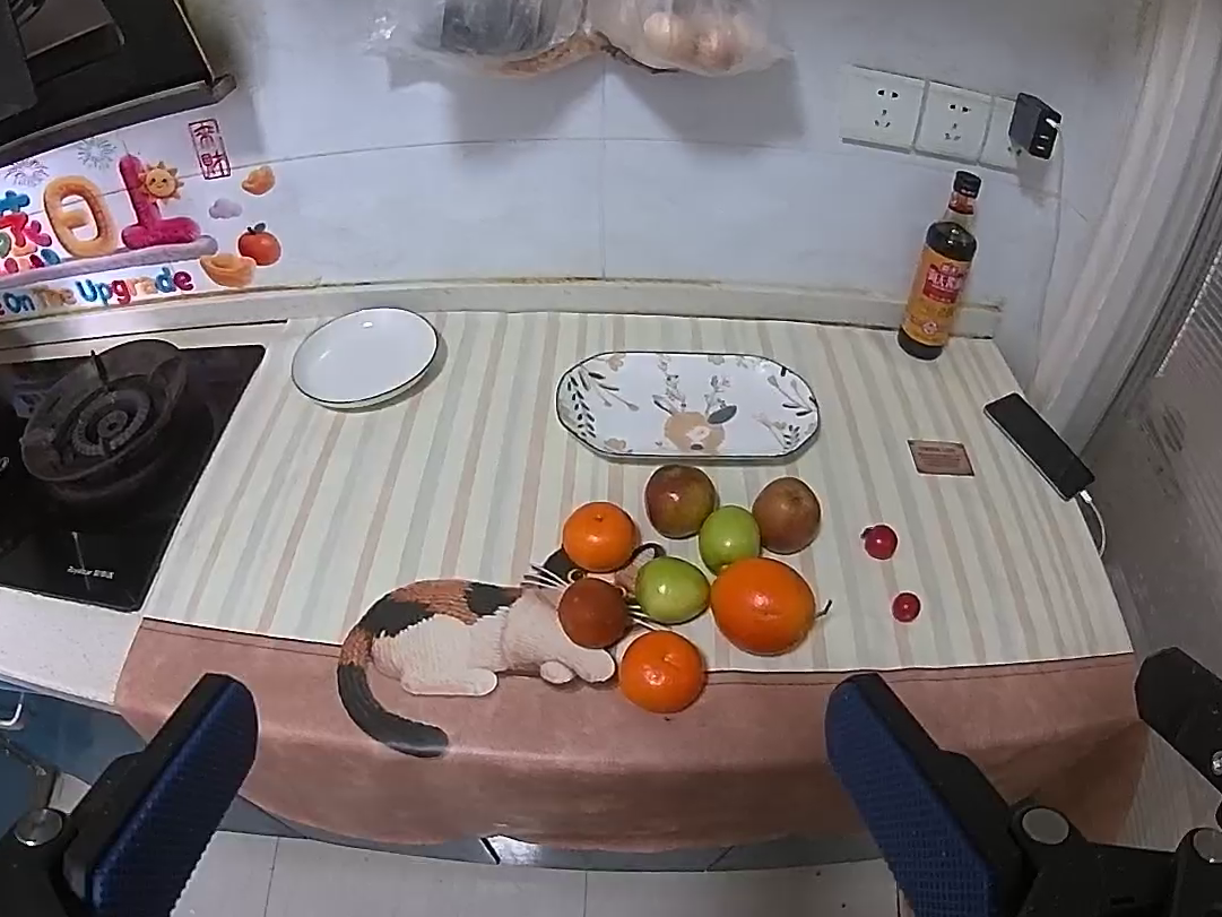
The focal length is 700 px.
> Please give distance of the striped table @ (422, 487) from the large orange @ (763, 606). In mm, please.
350 mm
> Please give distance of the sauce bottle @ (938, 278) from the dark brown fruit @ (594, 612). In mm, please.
569 mm
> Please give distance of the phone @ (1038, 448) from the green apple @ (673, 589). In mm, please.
507 mm
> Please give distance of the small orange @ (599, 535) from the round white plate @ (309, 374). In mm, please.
424 mm
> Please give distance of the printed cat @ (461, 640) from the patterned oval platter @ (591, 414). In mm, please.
284 mm
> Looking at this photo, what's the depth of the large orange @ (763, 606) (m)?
0.509 m
